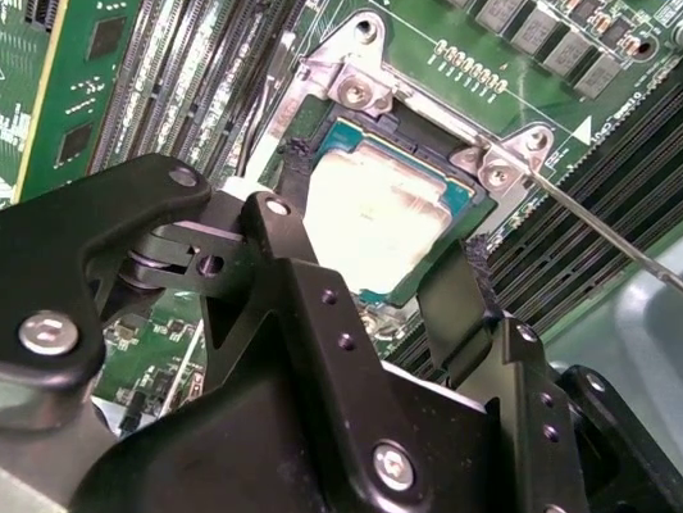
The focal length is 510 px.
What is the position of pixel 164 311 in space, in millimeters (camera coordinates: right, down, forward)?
(-65, 20, 187)

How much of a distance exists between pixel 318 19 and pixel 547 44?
0.181 feet

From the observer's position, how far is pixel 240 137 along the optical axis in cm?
14.1

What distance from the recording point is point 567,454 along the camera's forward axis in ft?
0.273

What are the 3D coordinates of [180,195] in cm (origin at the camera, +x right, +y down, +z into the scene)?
(-3.1, -1.2, 9.6)

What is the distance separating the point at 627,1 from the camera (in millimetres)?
119

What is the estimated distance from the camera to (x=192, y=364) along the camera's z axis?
0.677 ft

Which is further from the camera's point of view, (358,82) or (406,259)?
(406,259)

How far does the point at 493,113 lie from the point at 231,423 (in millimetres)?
109

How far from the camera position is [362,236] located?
153 millimetres

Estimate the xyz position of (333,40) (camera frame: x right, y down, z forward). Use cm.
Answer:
(-0.2, -5.3, 12.4)

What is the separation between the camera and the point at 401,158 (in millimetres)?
140

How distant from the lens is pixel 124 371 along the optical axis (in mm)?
211

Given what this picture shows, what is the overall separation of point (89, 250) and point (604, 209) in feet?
0.462

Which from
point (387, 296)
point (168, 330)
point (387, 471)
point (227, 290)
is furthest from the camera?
point (168, 330)

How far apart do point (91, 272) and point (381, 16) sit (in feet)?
0.293

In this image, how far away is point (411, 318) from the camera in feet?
0.602

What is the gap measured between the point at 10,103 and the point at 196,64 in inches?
2.19

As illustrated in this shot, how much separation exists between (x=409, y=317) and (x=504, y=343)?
3.02 inches

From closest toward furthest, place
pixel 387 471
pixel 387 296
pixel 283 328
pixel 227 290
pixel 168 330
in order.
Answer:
pixel 387 471, pixel 283 328, pixel 227 290, pixel 387 296, pixel 168 330

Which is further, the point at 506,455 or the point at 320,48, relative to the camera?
the point at 320,48

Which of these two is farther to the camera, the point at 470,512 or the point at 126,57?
the point at 126,57

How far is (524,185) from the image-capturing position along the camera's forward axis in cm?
14.7
